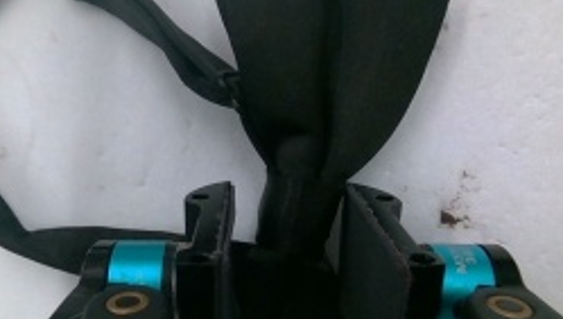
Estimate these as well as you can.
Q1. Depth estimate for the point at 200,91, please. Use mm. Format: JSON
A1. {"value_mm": 117}

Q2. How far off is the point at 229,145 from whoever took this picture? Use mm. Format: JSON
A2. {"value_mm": 118}

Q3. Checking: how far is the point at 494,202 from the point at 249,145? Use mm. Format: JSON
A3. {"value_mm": 55}

